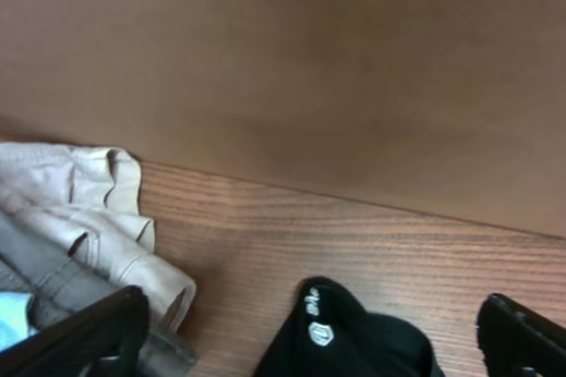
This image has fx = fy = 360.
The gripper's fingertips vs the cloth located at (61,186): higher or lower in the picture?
lower
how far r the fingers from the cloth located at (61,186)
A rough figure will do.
28 cm
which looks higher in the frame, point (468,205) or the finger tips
point (468,205)
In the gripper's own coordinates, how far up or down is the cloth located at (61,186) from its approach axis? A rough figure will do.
6 cm down
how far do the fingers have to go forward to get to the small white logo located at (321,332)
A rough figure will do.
11 cm
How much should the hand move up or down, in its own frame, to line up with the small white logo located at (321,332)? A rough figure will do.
14 cm down
